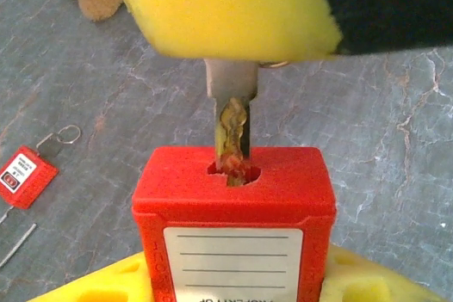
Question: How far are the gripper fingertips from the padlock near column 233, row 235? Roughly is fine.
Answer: 3 cm.

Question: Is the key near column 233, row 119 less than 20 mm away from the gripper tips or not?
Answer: No.

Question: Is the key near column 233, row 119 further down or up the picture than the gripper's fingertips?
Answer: Up.

